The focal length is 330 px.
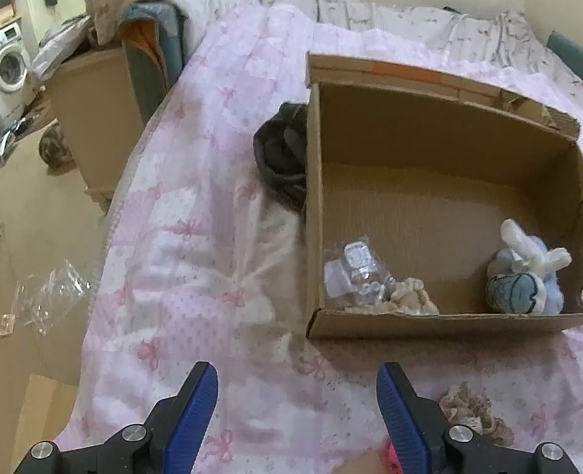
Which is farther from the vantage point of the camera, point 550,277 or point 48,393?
point 48,393

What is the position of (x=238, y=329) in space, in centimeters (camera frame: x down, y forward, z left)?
(6.9, 24.2, 4.0)

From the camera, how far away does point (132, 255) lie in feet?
1.056

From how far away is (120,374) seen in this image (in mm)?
221

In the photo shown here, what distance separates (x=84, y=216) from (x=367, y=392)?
1.202 metres

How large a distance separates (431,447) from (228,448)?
172 mm

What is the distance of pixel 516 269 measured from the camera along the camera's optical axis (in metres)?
0.240

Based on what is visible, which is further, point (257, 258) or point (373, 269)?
point (257, 258)

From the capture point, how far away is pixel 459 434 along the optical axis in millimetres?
66

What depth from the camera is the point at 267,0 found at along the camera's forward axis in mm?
793

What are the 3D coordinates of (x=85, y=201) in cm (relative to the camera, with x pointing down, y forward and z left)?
(-16.2, 112.2, 79.9)

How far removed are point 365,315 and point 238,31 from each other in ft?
2.084

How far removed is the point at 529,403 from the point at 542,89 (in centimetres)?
97.0

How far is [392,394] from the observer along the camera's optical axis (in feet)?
0.302

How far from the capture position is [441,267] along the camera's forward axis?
287 mm

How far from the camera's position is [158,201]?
354 mm

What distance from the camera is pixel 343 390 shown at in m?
0.216

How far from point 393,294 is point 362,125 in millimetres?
152

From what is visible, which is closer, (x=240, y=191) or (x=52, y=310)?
(x=240, y=191)

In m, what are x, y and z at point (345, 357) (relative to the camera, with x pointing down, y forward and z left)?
(0.090, 0.235, -0.040)

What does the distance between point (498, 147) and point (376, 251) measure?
0.174 metres

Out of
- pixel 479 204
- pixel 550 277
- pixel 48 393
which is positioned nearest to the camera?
pixel 550 277

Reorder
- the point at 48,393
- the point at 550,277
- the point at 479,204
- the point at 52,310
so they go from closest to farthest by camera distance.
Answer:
the point at 550,277 → the point at 479,204 → the point at 48,393 → the point at 52,310
